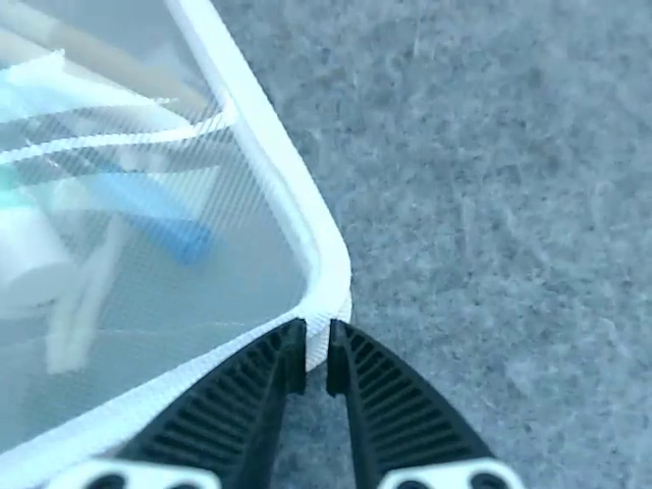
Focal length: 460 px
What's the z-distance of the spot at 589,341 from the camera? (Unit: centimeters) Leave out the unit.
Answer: 13.8
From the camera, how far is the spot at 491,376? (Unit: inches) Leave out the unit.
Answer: 5.4
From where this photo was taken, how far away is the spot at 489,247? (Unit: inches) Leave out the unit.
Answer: 5.8
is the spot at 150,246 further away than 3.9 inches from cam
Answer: Yes.
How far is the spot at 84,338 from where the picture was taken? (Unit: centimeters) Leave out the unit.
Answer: 13.3
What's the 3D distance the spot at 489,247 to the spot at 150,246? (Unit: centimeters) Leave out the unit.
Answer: 10.5
